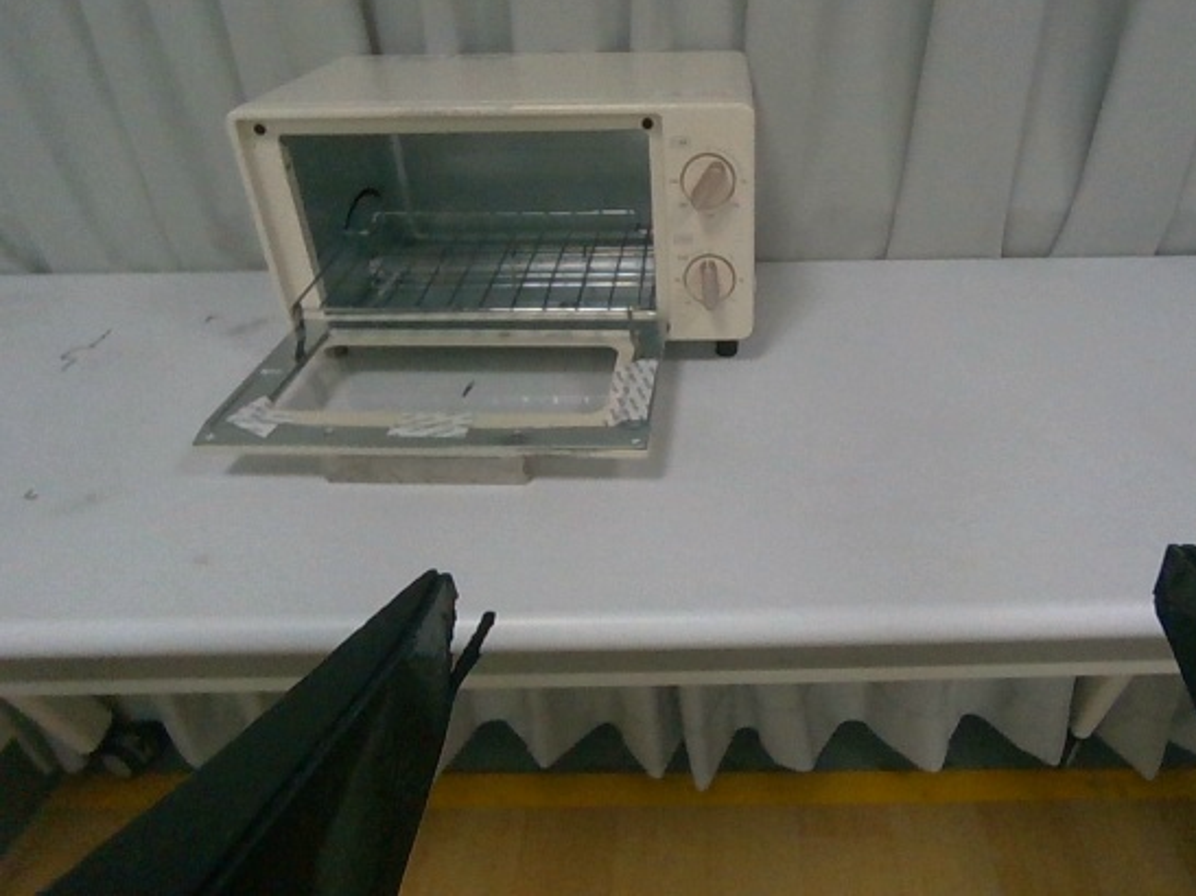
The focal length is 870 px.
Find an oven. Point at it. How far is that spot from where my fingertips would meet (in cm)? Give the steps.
Where the fingertips would meet: at (769, 577), depth ≈ 10.0 cm
Oven: at (493, 230), depth ≈ 79.1 cm
Ahead = object depth - fingertip depth = 79.1 - 10.0 = 69.1 cm
Right of the fingertips ≈ -19.7 cm
Down from the fingertips ≈ -16.0 cm
Total distance = √(ahead² + right² + down²) = √(69.1² + (-19.7)² + (-16.0)²) = 73.6 cm
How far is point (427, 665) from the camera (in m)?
0.09
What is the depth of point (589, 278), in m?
0.73
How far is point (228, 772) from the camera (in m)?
0.07
